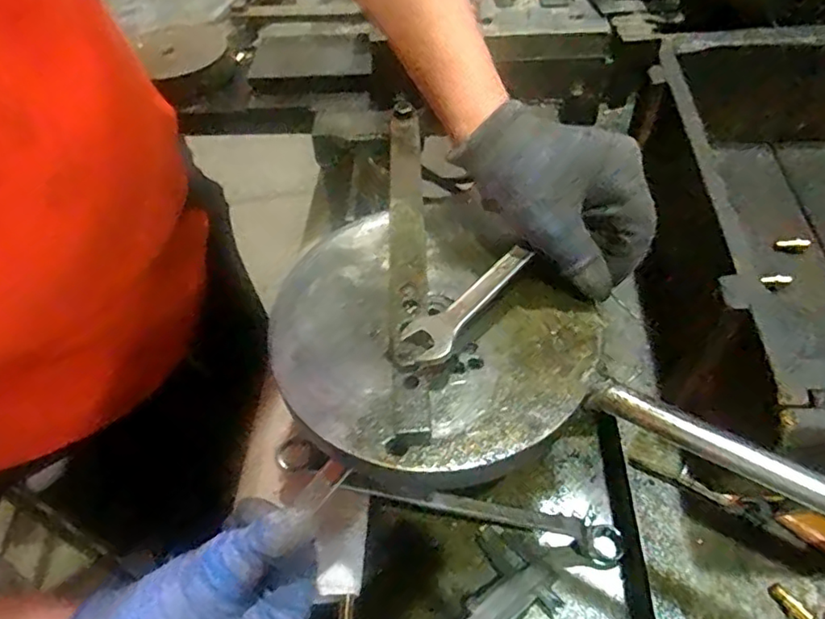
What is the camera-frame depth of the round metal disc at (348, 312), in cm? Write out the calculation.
Opposite edges: (268, 330), (602, 330)
Actual span across the line of sight ≈ 19.2 cm
Span in the image = 602 - 268 = 334 px
Focal length ≈ 590 px
Distance = focal length × actual span / span in the image = 590 × 19.2 / 334 = 33.9 cm
